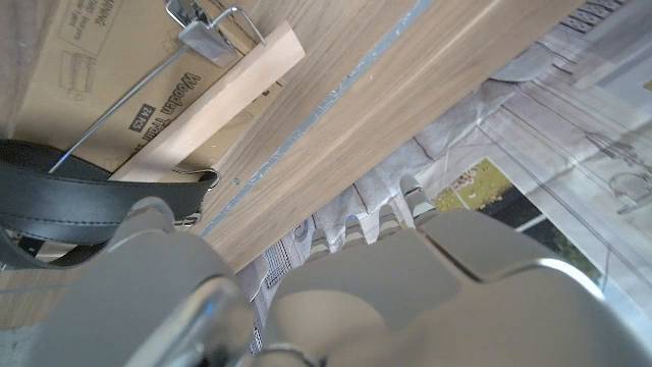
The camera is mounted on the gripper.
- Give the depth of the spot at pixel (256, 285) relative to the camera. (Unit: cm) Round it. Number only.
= 81
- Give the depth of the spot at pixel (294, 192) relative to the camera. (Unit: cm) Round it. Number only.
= 54
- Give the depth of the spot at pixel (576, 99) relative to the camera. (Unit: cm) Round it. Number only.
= 36
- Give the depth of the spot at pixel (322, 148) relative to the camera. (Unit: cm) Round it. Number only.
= 45
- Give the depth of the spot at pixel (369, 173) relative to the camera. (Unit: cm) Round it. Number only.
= 60
